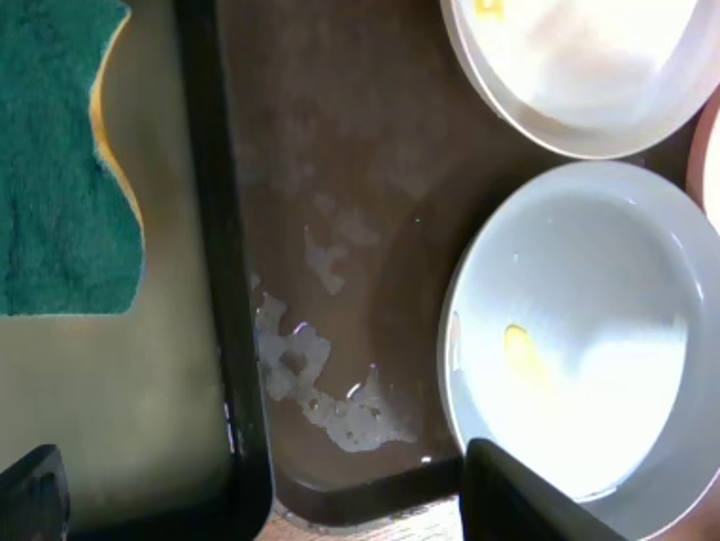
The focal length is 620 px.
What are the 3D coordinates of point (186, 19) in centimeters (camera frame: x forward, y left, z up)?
(23.1, 6.8, 9.8)

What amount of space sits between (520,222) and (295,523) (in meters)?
0.176

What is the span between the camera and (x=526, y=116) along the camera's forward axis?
0.307 metres

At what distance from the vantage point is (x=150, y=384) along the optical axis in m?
0.243

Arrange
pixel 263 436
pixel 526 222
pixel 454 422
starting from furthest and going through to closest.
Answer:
1. pixel 526 222
2. pixel 454 422
3. pixel 263 436

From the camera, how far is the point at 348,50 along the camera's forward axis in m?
0.273

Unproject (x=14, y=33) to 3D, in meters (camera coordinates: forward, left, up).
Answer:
(0.185, 0.113, 0.078)

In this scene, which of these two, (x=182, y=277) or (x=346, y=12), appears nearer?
(x=182, y=277)

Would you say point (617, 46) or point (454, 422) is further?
point (617, 46)

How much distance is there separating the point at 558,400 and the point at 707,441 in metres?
0.086

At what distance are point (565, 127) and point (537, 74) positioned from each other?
0.030 m

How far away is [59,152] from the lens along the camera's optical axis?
19.6cm

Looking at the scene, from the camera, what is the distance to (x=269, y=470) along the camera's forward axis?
0.790 ft

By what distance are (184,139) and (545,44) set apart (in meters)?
0.184

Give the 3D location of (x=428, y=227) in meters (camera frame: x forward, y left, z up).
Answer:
(0.297, -0.031, 0.020)

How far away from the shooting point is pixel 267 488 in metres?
0.242

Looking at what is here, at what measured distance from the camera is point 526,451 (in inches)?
12.72

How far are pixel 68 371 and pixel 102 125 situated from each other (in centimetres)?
9.7

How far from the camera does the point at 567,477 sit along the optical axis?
335 millimetres

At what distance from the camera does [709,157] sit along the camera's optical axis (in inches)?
14.02

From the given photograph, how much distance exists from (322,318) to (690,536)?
283 mm

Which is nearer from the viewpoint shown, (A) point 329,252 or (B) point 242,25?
(B) point 242,25

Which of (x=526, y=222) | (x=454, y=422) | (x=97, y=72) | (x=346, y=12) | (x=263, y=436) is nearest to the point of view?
(x=97, y=72)
